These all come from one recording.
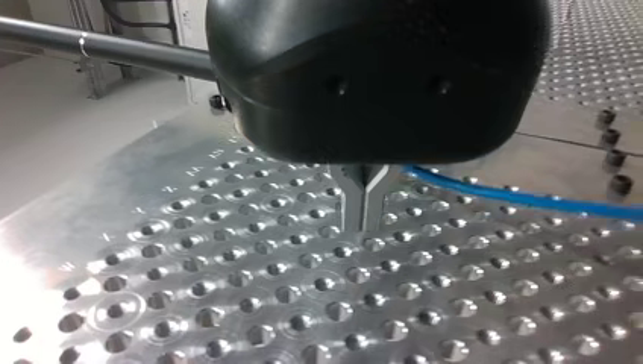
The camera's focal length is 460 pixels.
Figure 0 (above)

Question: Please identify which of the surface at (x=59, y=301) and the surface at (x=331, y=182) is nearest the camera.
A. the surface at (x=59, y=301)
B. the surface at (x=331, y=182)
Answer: A

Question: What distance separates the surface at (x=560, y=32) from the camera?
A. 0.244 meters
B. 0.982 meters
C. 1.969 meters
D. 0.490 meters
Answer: D

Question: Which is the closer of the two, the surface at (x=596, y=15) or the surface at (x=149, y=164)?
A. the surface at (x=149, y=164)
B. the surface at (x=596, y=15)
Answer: A

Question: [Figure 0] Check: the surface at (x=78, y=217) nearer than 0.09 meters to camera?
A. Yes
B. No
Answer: B

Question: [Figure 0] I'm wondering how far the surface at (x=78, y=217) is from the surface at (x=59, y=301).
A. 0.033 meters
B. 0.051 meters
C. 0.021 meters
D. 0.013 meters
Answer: B

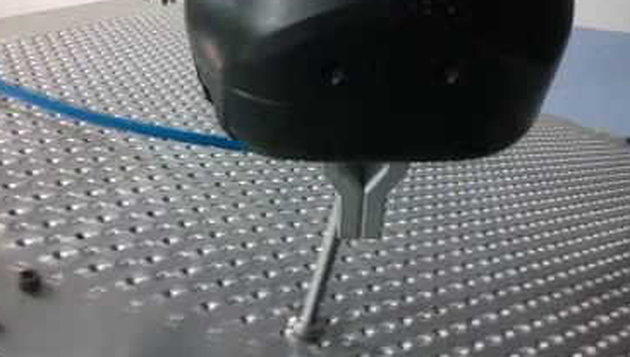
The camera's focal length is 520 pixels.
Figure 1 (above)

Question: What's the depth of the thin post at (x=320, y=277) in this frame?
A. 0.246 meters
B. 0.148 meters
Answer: A

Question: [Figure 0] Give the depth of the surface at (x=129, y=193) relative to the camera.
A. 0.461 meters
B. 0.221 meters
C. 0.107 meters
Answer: B

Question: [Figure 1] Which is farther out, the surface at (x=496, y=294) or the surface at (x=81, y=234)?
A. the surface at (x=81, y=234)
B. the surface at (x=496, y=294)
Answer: B

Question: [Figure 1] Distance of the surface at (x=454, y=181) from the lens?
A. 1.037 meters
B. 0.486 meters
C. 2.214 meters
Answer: B

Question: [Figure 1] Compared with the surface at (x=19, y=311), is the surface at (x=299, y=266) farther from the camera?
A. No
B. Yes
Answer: B

